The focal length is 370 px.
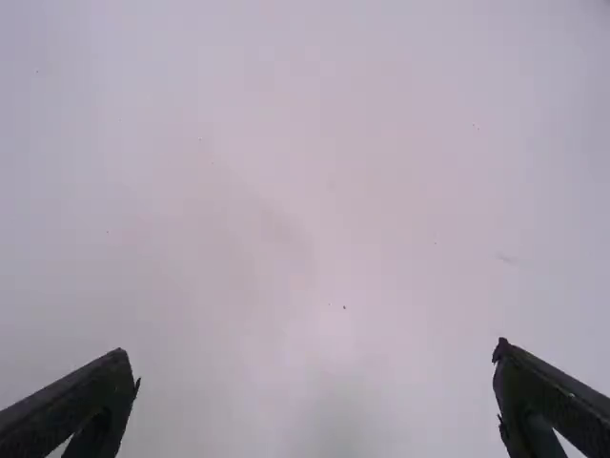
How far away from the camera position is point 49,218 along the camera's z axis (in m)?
0.139

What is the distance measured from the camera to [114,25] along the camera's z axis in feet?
0.614

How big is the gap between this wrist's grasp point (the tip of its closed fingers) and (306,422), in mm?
54

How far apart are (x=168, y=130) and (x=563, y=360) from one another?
8.59 inches

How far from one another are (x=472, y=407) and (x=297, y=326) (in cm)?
8.2

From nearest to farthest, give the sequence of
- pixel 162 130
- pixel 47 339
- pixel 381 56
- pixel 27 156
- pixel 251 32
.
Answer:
pixel 47 339
pixel 27 156
pixel 162 130
pixel 251 32
pixel 381 56

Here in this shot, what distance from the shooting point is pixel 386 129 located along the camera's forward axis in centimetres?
21.1

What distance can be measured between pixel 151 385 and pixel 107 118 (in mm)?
115

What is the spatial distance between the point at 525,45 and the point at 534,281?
21.1 cm

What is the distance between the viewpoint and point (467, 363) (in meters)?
0.164

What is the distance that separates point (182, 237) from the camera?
5.96 inches

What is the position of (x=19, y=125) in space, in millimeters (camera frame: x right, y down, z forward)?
(-121, -44, 151)

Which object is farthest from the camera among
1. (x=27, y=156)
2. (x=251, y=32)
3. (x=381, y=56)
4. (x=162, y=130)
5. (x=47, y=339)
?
(x=381, y=56)

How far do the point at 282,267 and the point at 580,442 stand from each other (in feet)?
0.370

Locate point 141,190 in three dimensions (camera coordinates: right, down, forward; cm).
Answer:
(-7.2, -1.8, 15.5)

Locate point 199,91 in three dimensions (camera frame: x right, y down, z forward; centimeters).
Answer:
(-5.7, -7.0, 18.4)

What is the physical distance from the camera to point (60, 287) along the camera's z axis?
131 mm

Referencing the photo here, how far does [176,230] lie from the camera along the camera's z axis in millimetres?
152

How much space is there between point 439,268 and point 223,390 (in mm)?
113

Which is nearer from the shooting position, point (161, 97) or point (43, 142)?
point (43, 142)

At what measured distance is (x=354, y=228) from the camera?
0.579ft

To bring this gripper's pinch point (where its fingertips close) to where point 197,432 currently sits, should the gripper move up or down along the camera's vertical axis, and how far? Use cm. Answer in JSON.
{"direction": "down", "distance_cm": 3.3}

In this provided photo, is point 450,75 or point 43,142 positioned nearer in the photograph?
point 43,142

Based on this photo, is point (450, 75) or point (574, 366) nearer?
point (574, 366)

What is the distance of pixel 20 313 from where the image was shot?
12.4 cm

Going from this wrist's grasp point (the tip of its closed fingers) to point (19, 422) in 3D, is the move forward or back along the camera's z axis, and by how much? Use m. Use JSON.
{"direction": "back", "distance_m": 0.034}

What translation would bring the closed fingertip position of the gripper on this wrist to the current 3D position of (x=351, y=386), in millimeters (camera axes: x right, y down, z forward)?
(14, 26, 51)
